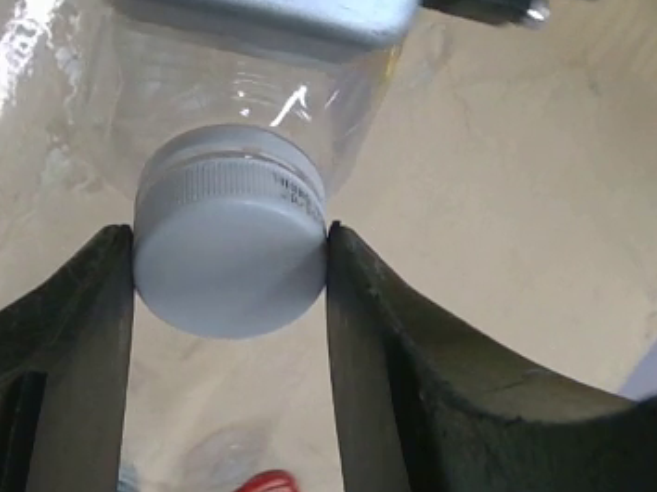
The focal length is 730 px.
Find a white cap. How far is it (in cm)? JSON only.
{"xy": [229, 251], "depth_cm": 14.1}
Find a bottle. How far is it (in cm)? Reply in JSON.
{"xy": [232, 142], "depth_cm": 14.5}
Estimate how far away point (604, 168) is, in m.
0.499
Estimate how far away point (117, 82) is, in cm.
36.3
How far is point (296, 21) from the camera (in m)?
0.091
